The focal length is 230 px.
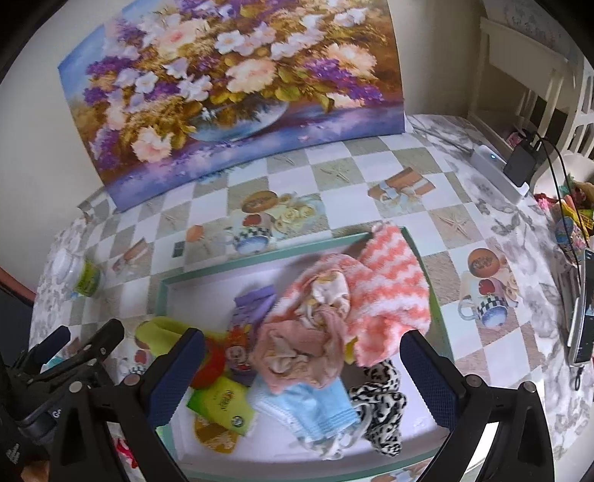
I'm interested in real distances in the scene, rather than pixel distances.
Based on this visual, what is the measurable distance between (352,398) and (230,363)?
114mm

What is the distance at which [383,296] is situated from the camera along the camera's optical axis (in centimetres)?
15.1

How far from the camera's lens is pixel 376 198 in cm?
29.4

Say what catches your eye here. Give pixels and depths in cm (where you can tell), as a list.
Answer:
- yellow cloth [159, 331]: 20.0 cm
- blue face mask [319, 408]: 14.2 cm
- crumpled pink garment [300, 351]: 15.7 cm
- teal-rimmed white tray [165, 297]: 25.0 cm
- phone [585, 309]

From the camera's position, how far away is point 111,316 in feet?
0.893

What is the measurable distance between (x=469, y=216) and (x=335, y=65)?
0.981 ft

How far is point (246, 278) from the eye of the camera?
10.33 inches

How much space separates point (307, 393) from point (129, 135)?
1.529 feet

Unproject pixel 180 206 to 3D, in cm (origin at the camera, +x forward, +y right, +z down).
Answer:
(36.1, -19.8, -6.2)

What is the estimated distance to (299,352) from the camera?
158 millimetres

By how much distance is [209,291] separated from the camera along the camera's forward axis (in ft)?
0.859

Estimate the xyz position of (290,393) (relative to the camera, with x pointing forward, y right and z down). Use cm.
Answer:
(14.9, -0.5, 11.4)

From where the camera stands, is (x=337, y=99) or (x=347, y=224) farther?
(x=337, y=99)

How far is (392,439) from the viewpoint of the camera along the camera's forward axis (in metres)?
0.118

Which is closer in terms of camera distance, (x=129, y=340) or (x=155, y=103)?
(x=129, y=340)

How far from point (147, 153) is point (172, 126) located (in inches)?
2.80

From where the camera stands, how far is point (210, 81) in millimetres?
284

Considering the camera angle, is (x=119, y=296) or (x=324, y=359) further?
(x=119, y=296)
